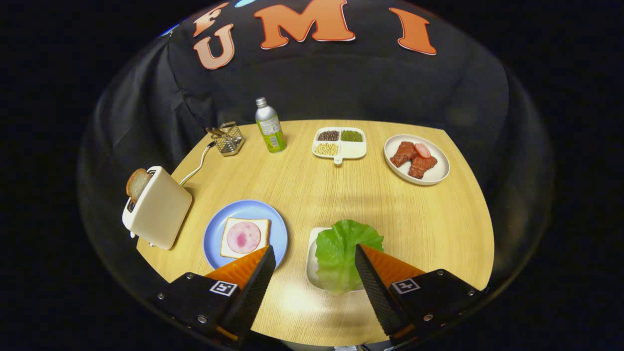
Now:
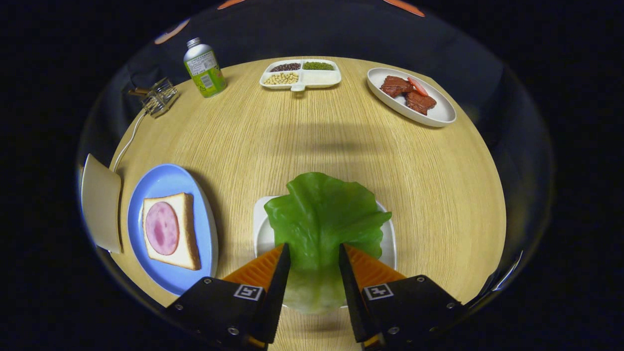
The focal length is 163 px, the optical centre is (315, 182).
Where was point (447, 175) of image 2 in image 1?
[431, 219]
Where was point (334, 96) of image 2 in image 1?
[361, 165]
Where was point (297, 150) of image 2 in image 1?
[336, 205]
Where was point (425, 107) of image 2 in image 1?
[423, 170]
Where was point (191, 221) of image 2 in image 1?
[268, 236]
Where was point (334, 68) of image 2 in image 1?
[363, 139]
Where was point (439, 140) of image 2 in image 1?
[430, 194]
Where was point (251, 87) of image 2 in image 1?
[305, 152]
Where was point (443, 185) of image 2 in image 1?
[425, 226]
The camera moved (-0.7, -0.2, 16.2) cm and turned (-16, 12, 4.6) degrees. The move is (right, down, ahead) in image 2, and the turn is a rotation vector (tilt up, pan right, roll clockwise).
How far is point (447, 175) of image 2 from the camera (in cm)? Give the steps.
Same point in image 1: (431, 219)
Lens distortion: too large to triangulate
Estimated depth: about 18.8 cm
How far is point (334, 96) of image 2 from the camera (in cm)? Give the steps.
Same point in image 1: (361, 165)
Lens distortion: too large to triangulate
Estimated depth: about 24.4 cm
